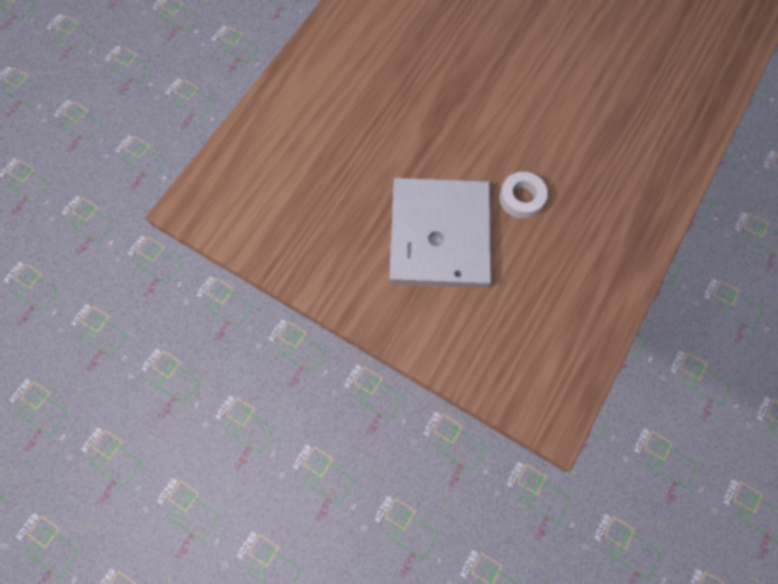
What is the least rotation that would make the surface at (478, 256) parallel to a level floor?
0°
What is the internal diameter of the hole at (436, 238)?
21 millimetres
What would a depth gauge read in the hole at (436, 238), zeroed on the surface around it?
15 millimetres
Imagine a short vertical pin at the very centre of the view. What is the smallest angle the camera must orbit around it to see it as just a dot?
19°
